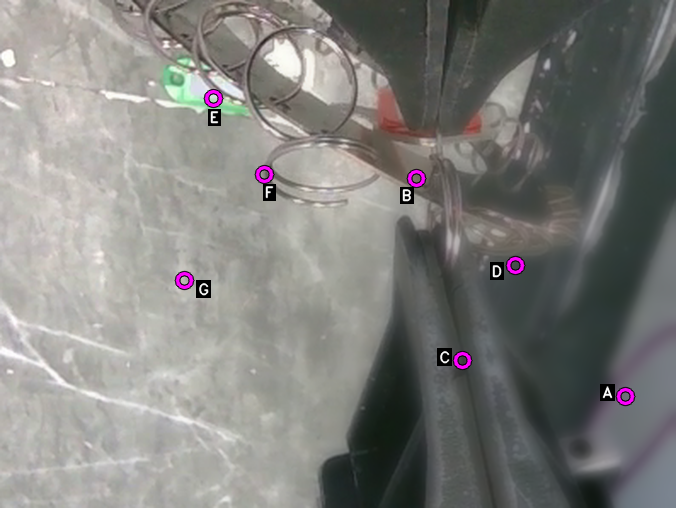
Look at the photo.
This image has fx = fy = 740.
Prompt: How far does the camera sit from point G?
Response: The estimated depth of point G from the camera is 40.3 cm.

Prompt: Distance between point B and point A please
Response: Point B and point A are 42.4 cm apart.

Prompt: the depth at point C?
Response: The depth at point C is 13.3 cm.

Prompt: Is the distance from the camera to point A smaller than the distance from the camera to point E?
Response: no

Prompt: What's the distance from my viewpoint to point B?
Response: From where the picture was taken, point B is about 14.6 cm away.

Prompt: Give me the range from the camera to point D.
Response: The camera is separated from point D by 44.0 cm.

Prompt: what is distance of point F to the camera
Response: The range from the camera to point F is 38.5 cm.

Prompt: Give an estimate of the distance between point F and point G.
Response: The distance from point F to point G is 7.2 cm.

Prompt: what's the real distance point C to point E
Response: Measured point to point, point C and point E are 25.9 cm apart.

